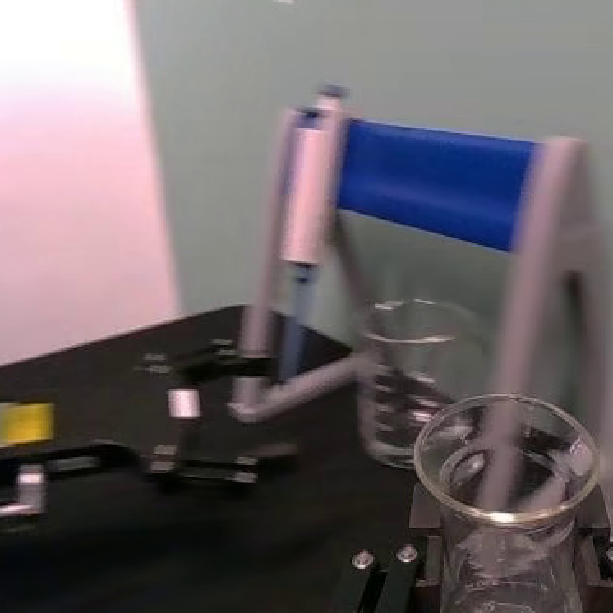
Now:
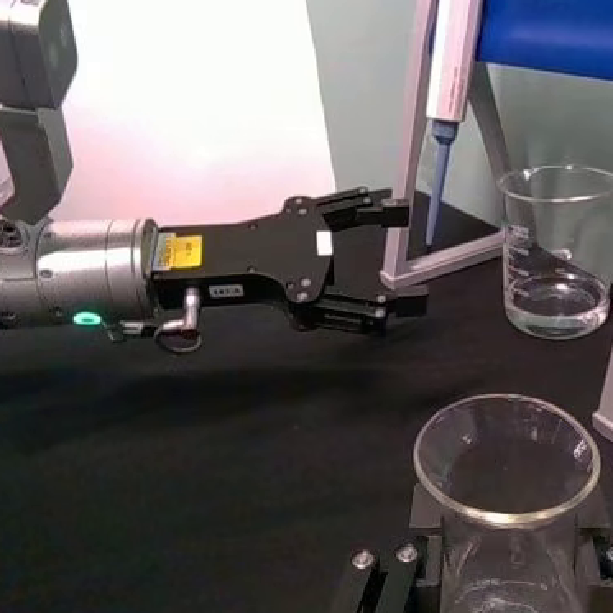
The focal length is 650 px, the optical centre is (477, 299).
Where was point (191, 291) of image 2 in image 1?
[33, 468]
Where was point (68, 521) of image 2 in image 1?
out of view
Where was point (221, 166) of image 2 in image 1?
[44, 280]
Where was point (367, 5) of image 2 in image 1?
[216, 127]
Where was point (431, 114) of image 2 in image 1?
[288, 255]
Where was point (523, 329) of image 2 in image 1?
[385, 462]
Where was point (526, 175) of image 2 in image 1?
[385, 310]
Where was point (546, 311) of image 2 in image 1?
[406, 443]
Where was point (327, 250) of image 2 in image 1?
[187, 411]
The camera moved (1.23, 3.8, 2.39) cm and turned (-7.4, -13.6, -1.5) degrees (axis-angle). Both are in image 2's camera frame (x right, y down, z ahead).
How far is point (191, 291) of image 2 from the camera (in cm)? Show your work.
Same point in image 1: (33, 468)
Lens distortion: too large to triangulate
Estimated depth ≈ 34.4 cm
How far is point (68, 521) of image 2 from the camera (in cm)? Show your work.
Same point in image 1: out of view, so can't triangulate
Estimated depth ≈ 35.7 cm
